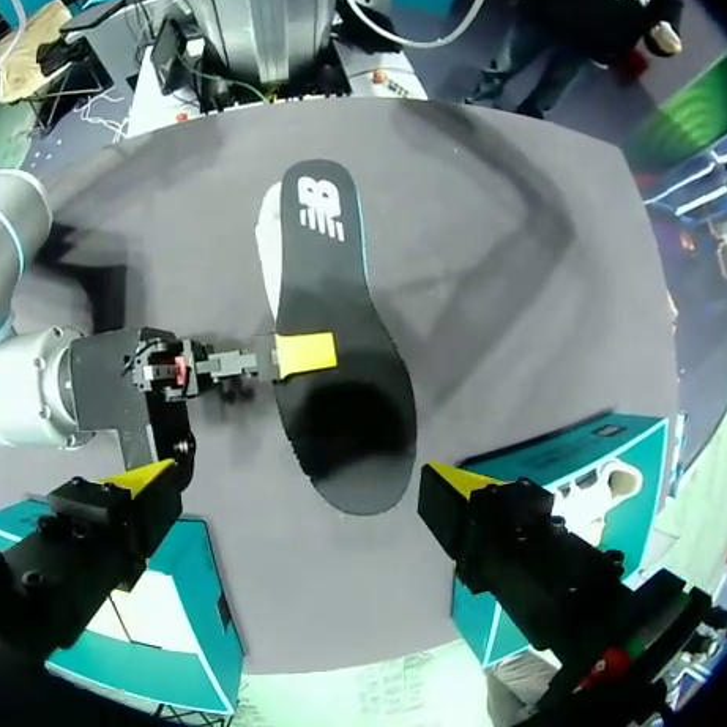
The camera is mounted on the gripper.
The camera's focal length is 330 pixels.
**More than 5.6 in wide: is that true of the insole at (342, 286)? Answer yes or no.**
No.

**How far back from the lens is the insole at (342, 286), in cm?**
~21.8 cm.

